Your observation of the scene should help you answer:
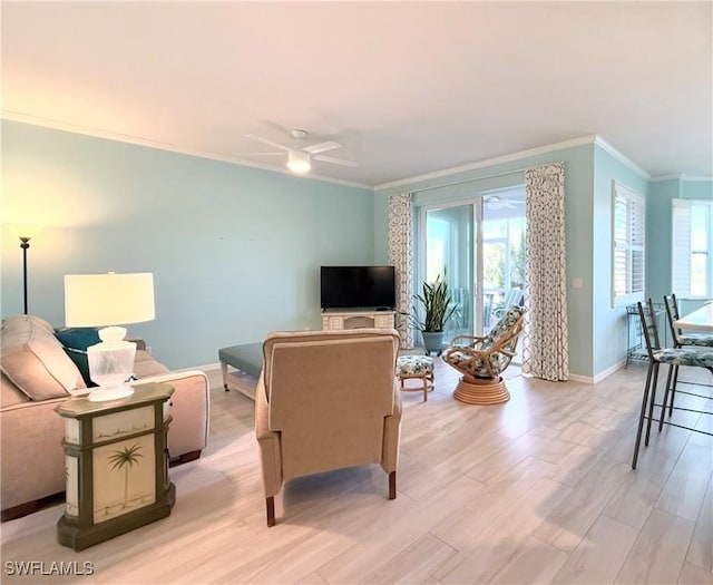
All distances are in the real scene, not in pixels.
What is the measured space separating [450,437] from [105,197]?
418cm

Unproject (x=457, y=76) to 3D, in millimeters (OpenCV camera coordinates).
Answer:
(756, -1620, 2773)

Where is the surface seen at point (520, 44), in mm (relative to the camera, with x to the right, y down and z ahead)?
(1060, -1603, 2387)

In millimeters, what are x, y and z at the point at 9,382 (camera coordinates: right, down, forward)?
(-1837, 478, 1958)

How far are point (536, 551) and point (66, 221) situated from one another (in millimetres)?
4683

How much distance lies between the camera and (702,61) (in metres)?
2.59

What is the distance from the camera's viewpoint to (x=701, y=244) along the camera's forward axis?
5852mm

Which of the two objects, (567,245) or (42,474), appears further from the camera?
(567,245)

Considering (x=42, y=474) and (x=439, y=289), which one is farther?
(x=439, y=289)

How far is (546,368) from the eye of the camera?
432 centimetres

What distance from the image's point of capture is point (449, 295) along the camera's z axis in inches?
226

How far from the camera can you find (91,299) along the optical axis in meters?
1.79

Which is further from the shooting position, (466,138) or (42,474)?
(466,138)

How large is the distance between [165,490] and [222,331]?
118 inches

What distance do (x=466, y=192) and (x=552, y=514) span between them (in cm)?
425

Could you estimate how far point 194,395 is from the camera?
2457 millimetres

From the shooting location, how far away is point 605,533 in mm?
1773

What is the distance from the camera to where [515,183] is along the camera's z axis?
4699mm

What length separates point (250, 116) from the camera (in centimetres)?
349

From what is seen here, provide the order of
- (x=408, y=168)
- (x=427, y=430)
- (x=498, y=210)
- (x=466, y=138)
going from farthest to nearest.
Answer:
(x=498, y=210), (x=408, y=168), (x=466, y=138), (x=427, y=430)

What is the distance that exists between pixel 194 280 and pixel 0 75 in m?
2.42

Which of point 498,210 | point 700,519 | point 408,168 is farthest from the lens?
point 498,210

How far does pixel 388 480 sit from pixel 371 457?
0.93 feet
